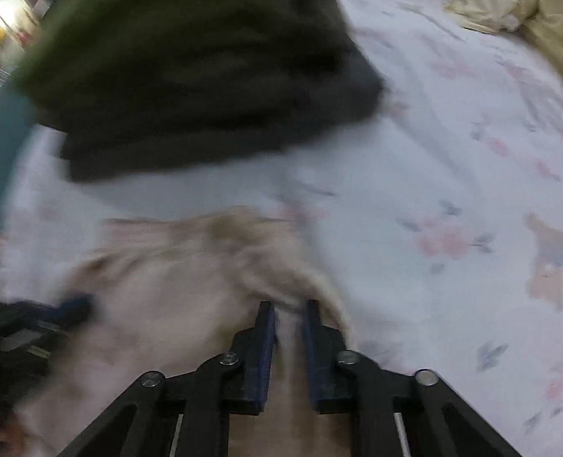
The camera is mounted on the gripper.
Prompt: Does this frame include the sheet?
Response: Yes

Prompt: Which one is more in the foreground, point 255,386 or point 383,151?
Response: point 255,386

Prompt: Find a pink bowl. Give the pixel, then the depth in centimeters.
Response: No pink bowl in view

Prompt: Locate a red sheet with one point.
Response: Red sheet not found

Prompt: Check whether point 406,43 lies at a greater depth than point 339,53.
Response: Yes

